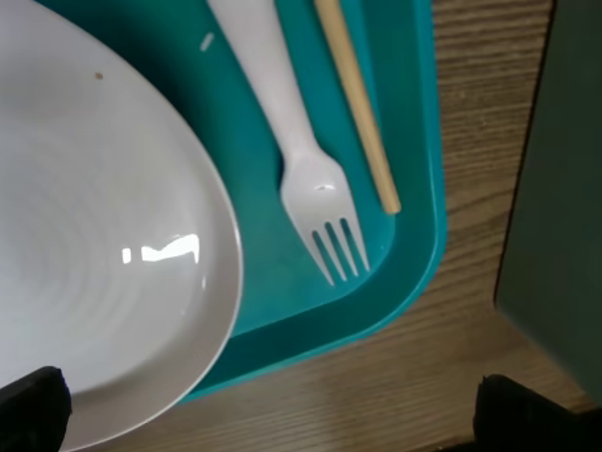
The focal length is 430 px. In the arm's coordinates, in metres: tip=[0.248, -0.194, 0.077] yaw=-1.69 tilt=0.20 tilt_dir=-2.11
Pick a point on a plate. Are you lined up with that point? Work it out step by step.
Plate: pixel (44, 238)
Going straight down, the gripper lands at: (238, 246)
Gap right in the picture ≈ -0.068 m
Gap up in the picture ≈ -0.001 m
Picture right, in the arm's axes = (cos(yaw), sin(yaw)) = (cos(-1.69), sin(-1.69)) = (-0.119, -0.993)
Picture up, in the arm's axes = (-sin(yaw), cos(yaw)) = (0.993, -0.119)
Move = gap right × picture right + gap up × picture up = -0.068 × (-0.119, -0.993) + (-0.001) × (0.993, -0.119) = (0.007, 0.068) m
New position = tip + move = (0.248, -0.194) + (0.007, 0.068) = (0.255, -0.126) m
Length of the move = √(0.007² + 0.068²) = 0.068 m
Lined up (within 0.02 m)? 0.068 ≥ 0.02, so no
